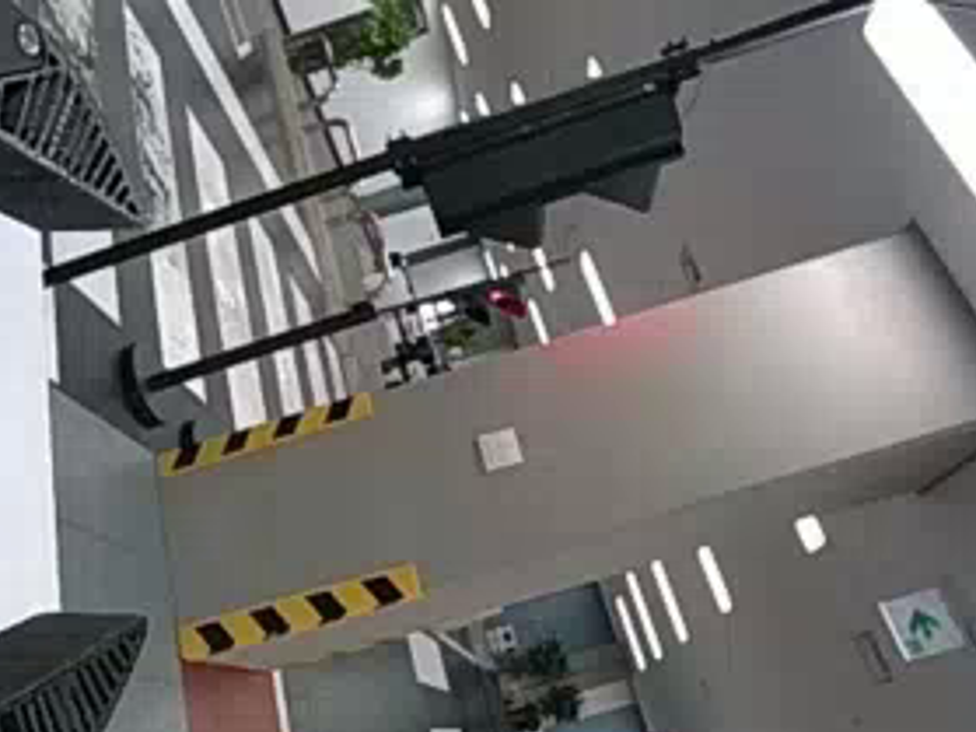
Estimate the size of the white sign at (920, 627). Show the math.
Real size ≈ 24.1 cm
Edge pixels: (893, 639), (951, 614)
Apparent size = √((951 − 893)² + (639 − 614)²) = 63 px
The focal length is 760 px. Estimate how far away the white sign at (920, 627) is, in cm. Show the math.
Depth = focal length × real size / apparent size = 760 × 24.1 / 63 = 290.7 cm
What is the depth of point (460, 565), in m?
2.348
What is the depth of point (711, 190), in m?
4.101
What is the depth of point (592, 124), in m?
2.057
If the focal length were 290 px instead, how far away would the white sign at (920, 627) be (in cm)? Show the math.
Depth = focal length × real size / apparent size = 290 × 24.1 / 63 = 110.9 cm
